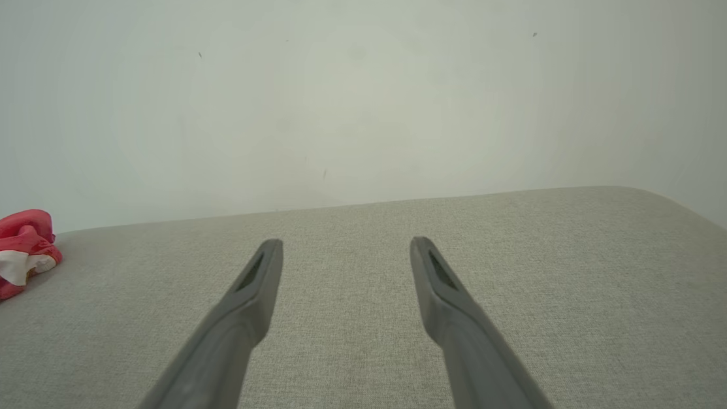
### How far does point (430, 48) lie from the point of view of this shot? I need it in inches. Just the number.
21.7

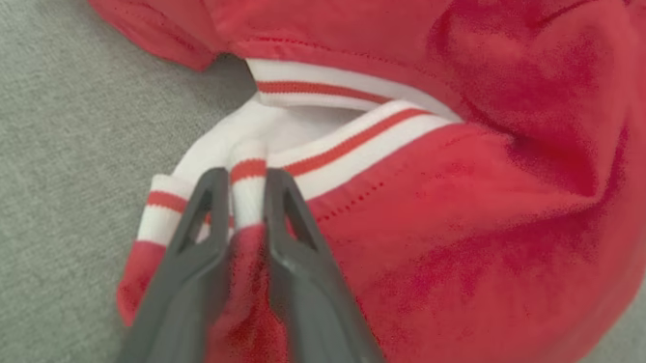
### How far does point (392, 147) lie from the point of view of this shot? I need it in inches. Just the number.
4.7

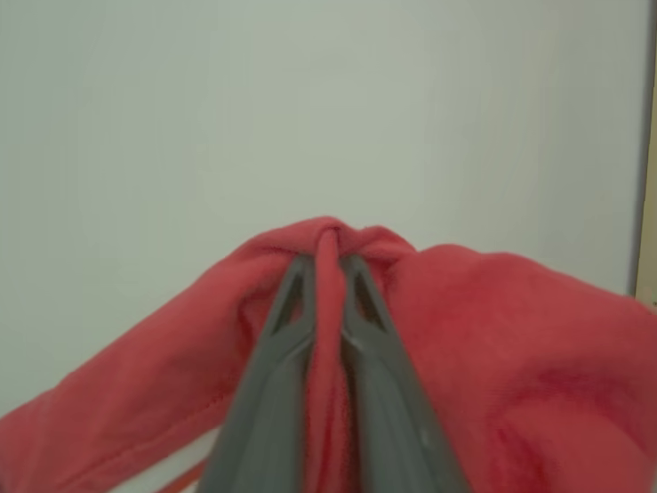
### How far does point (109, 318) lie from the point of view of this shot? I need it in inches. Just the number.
14.9

